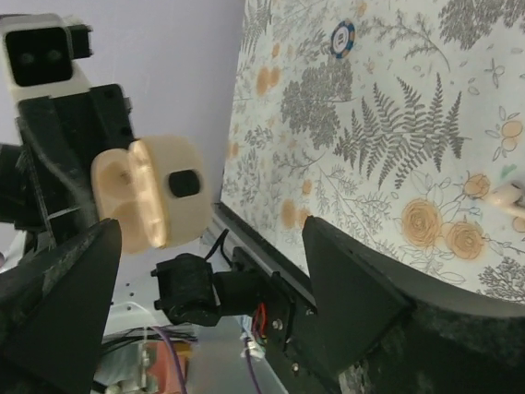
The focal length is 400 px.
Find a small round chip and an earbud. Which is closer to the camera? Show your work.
Small round chip: at (343, 39), depth ~ 42.8 cm
Earbud: at (507, 197), depth ~ 24.8 cm
Comparison: 24.8 < 42.8
Answer: earbud
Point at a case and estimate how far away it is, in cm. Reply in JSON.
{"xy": [152, 190], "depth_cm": 17.9}
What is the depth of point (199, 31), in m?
0.777
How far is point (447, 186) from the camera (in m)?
0.300
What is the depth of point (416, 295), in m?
0.076
